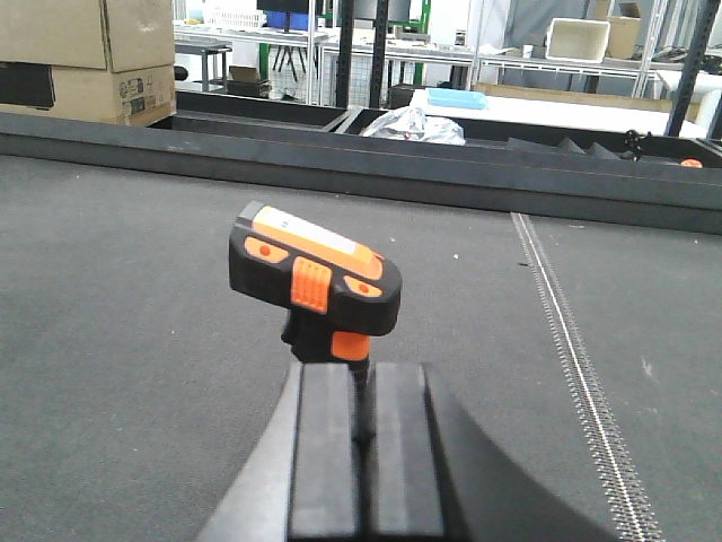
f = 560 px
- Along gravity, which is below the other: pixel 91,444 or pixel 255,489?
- pixel 91,444
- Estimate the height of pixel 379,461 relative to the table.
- 0.239 m
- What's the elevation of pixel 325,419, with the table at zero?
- 0.239 m
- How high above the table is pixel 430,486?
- 0.240 m
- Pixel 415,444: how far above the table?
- 0.239 m
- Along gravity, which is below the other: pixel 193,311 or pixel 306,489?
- pixel 193,311
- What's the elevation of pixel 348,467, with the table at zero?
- 0.240 m
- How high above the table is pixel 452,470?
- 0.244 m
